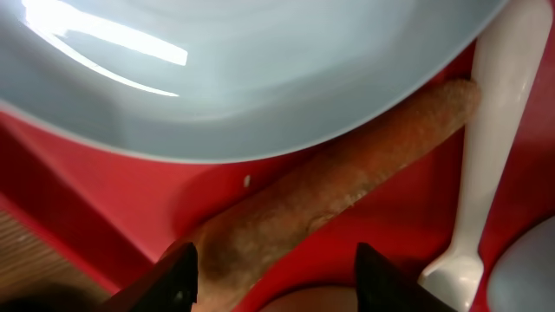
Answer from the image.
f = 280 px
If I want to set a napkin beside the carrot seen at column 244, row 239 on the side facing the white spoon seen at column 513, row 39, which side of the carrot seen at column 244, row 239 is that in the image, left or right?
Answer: right
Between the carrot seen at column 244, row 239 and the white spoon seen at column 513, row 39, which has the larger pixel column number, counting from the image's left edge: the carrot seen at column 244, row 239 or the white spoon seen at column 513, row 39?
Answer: the white spoon
